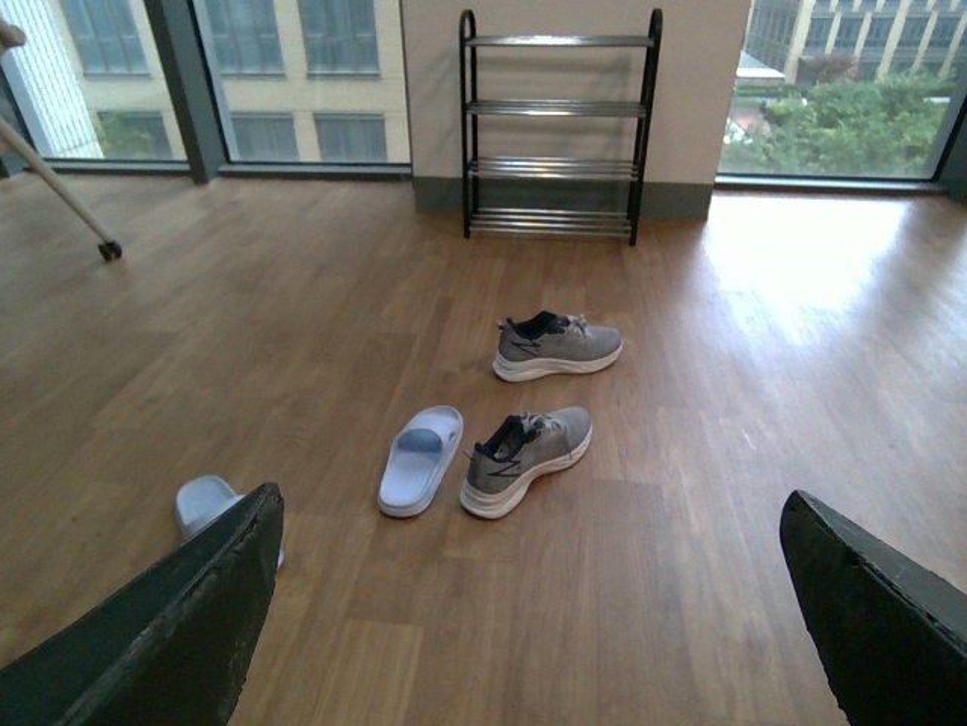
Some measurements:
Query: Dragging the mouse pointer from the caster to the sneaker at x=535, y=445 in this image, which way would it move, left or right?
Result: Right
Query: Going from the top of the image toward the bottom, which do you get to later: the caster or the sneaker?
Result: The sneaker
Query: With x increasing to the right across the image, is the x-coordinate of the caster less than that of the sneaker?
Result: Yes
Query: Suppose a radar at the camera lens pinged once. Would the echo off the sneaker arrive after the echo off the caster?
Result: No
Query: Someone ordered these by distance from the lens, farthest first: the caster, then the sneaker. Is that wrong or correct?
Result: Correct
